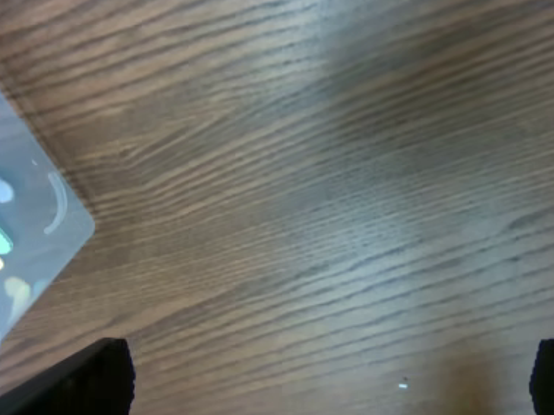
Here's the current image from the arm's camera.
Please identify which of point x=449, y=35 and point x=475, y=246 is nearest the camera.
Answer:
For point x=449, y=35 versus point x=475, y=246, closer to the camera is point x=449, y=35.
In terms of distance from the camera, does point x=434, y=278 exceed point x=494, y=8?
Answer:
yes
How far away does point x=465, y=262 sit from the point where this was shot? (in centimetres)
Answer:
From the lens, point x=465, y=262 is about 23.0 cm away.
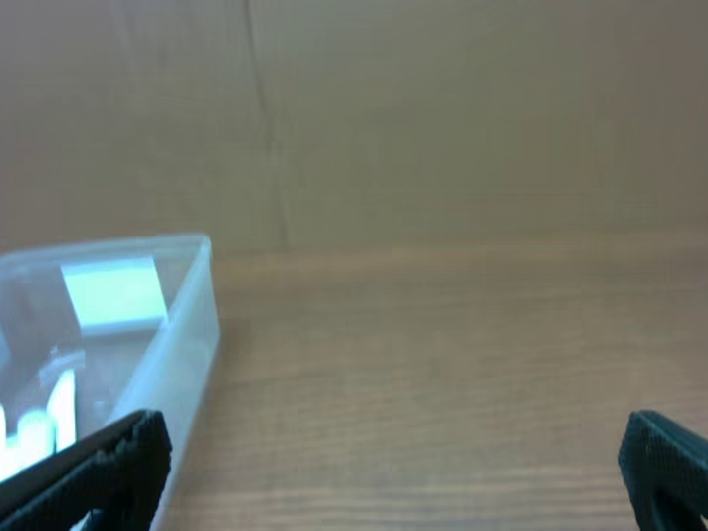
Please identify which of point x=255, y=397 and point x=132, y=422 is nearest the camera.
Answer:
For point x=255, y=397 versus point x=132, y=422, closer to the camera is point x=132, y=422.
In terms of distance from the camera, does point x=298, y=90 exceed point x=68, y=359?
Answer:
yes
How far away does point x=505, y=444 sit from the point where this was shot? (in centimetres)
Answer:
From the lens, point x=505, y=444 is about 31.5 cm away.
